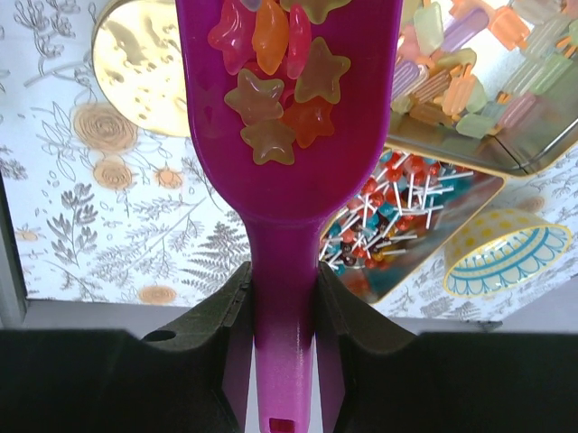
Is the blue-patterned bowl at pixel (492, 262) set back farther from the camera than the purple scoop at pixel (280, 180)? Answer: Yes.
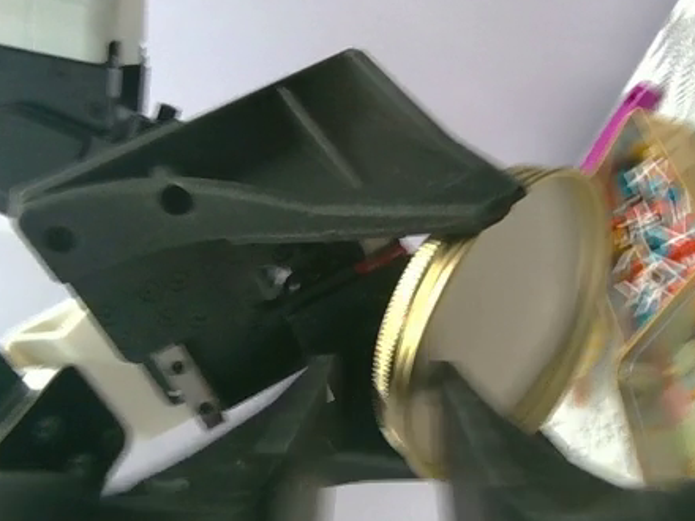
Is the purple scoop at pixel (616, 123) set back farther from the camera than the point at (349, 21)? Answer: No.
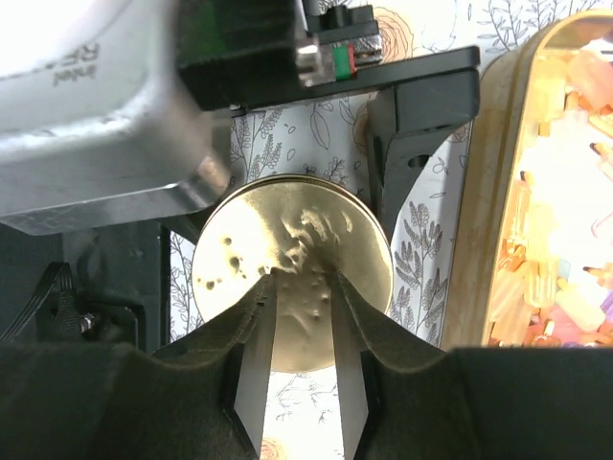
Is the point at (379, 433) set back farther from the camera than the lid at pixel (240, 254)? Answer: No.
